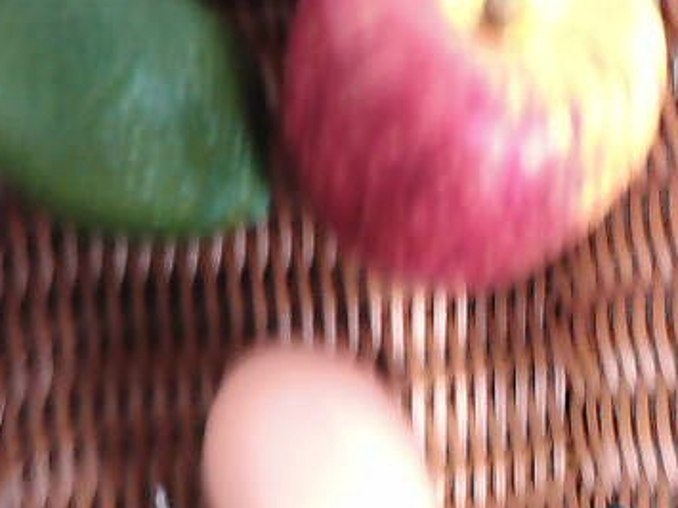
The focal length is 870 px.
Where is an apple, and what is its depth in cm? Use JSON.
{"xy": [476, 71], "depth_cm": 13.8}
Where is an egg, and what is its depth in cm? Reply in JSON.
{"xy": [319, 495], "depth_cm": 15.8}
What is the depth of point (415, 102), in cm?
13.8
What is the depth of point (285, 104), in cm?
16.0
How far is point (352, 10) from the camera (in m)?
0.141
